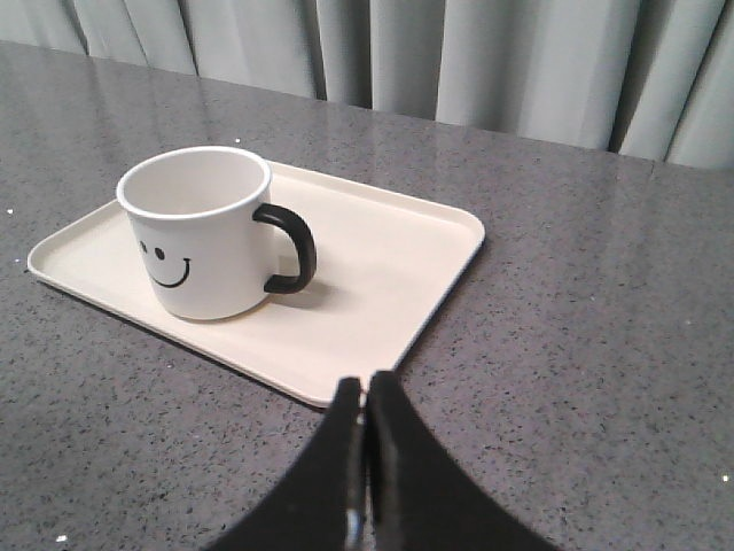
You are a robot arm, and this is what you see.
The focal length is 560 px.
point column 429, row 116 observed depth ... 69.6 cm.
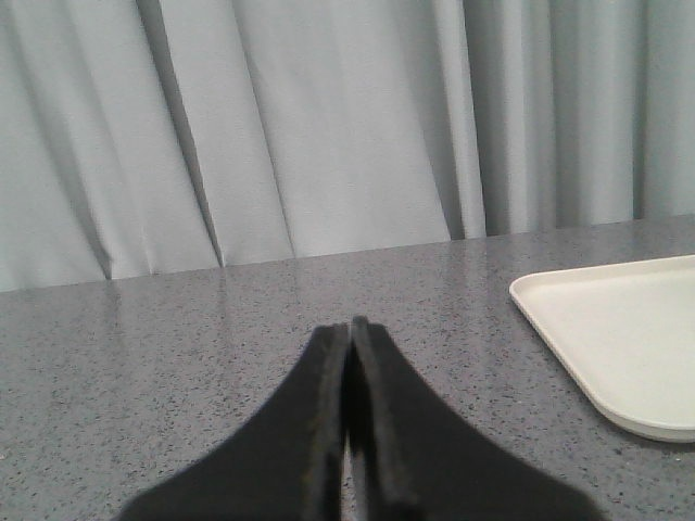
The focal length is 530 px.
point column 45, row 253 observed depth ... 65.5 cm.
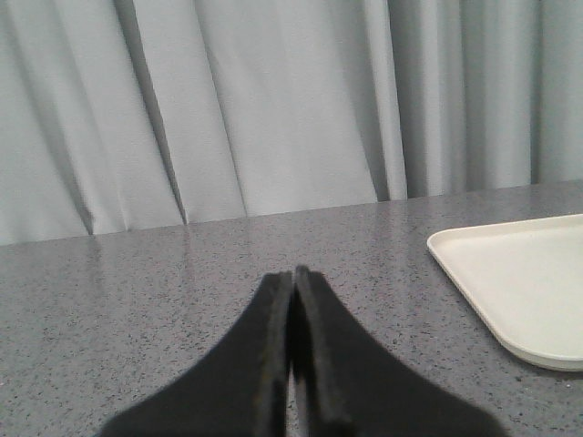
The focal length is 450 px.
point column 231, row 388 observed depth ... 6.5 cm.
